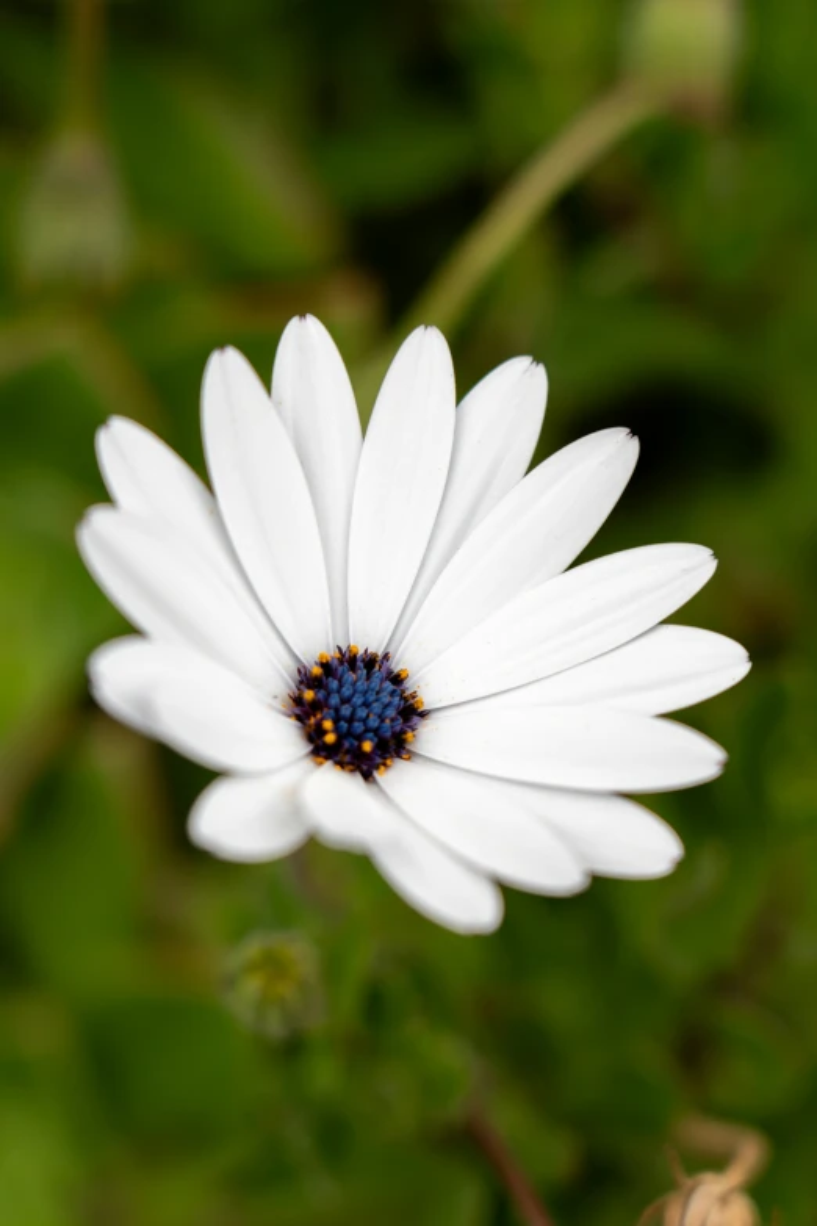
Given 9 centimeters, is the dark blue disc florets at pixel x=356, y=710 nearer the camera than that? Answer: no
